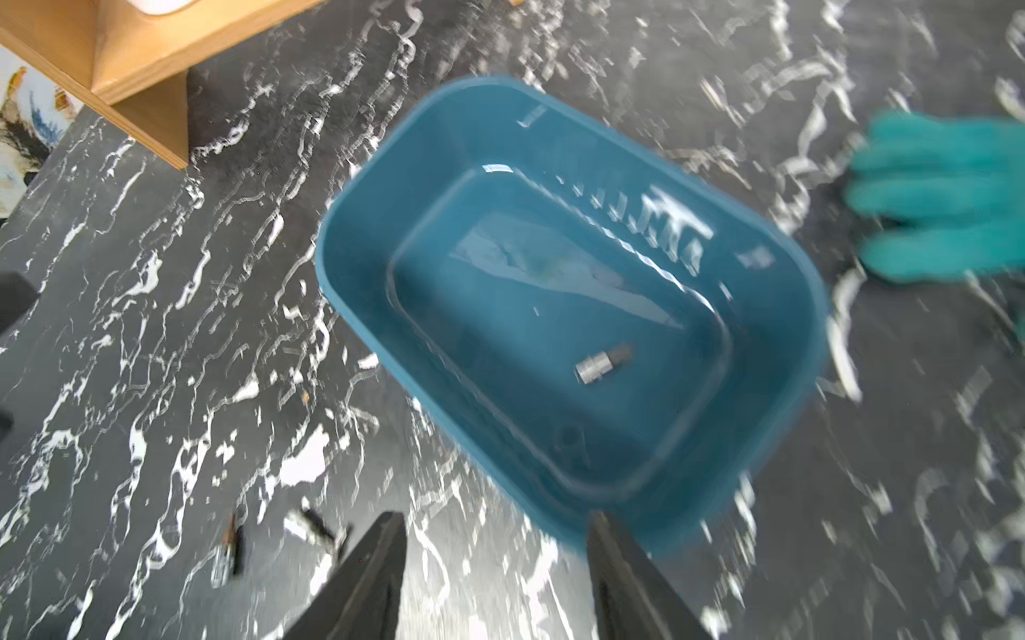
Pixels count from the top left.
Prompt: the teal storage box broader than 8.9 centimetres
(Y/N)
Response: Y.

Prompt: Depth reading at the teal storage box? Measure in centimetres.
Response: 17.2

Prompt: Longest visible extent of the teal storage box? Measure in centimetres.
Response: 24.8

